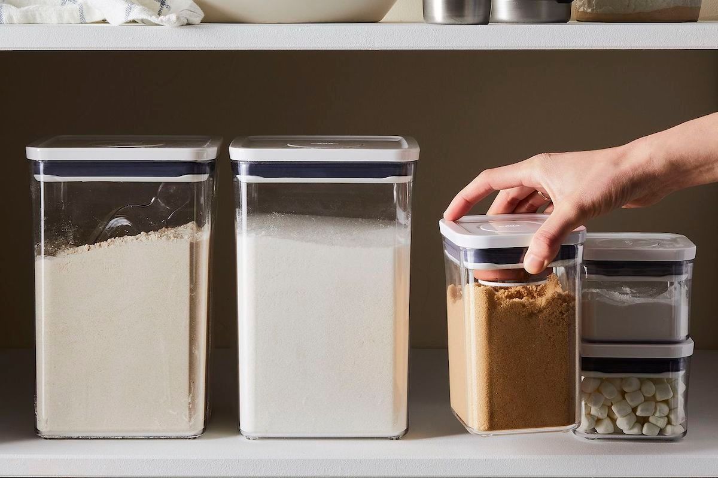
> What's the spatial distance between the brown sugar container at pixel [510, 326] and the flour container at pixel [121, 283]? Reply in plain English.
Straight-line distance, the brown sugar container at pixel [510, 326] to the flour container at pixel [121, 283]: 31.5 centimeters.
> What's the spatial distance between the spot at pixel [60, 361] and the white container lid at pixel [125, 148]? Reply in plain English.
Straight-line distance, the spot at pixel [60, 361] to the white container lid at pixel [125, 148]: 18.4 centimeters.
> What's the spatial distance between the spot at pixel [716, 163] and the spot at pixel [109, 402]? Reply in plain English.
Straight-line distance, the spot at pixel [716, 163] to the spot at pixel [109, 402]: 53.4 centimeters.
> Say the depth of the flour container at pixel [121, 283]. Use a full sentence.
The z-distance from the camera to the flour container at pixel [121, 283] is 95.6 centimeters.
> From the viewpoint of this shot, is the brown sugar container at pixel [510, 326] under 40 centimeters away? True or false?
False.
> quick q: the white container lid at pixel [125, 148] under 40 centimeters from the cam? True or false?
False.
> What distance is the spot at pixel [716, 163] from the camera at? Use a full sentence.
The camera is separated from the spot at pixel [716, 163] by 95.7 centimeters.
